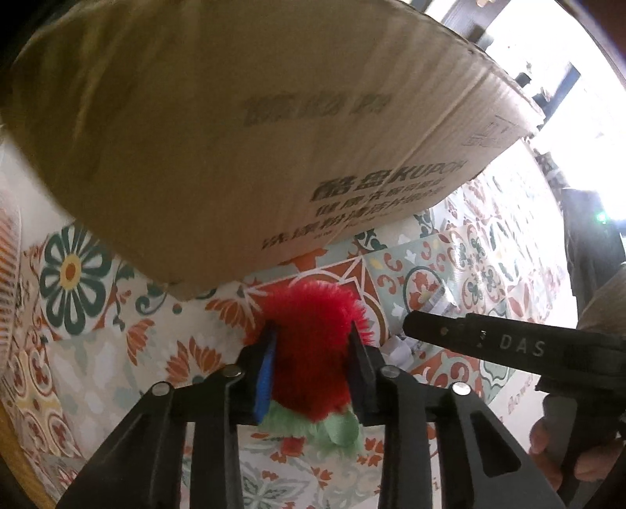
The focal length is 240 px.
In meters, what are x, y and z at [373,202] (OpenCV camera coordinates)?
(0.031, -0.032, 0.113)

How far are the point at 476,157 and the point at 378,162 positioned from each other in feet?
0.283

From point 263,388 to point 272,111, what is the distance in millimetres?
83

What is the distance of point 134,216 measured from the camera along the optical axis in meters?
0.043

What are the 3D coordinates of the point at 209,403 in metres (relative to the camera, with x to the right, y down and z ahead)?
(-0.031, 0.043, 0.061)

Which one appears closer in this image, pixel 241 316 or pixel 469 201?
pixel 241 316

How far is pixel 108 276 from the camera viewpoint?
0.128m

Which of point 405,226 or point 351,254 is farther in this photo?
point 405,226

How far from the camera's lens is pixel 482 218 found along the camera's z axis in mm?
248

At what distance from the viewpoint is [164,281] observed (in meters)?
0.088

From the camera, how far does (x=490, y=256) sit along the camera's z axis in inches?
9.14

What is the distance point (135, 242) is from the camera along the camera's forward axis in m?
0.052

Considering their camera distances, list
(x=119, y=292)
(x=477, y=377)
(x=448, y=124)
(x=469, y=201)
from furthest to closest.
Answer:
(x=469, y=201) → (x=477, y=377) → (x=119, y=292) → (x=448, y=124)

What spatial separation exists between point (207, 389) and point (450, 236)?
0.243 meters

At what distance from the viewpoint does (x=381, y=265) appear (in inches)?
7.25

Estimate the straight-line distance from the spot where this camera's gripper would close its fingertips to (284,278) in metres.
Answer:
0.044

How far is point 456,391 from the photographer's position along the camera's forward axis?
62mm

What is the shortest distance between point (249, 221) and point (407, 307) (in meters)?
0.151

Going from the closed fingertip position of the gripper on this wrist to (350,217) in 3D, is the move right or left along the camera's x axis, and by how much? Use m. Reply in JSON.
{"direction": "right", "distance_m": 0.021}

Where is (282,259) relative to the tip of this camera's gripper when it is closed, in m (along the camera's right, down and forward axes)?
(-0.016, -0.039, 0.013)

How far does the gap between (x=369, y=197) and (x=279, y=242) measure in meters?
0.046

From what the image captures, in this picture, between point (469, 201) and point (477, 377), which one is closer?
point (477, 377)

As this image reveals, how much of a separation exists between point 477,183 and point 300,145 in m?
0.340

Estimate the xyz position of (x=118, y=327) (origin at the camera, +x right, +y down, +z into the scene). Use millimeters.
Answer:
(-130, 41, 121)

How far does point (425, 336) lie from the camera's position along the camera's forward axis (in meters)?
0.145

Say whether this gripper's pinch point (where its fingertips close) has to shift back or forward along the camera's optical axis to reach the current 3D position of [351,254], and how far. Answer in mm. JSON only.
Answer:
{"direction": "forward", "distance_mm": 49}

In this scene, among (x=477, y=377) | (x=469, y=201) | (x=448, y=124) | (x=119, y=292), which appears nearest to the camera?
(x=448, y=124)
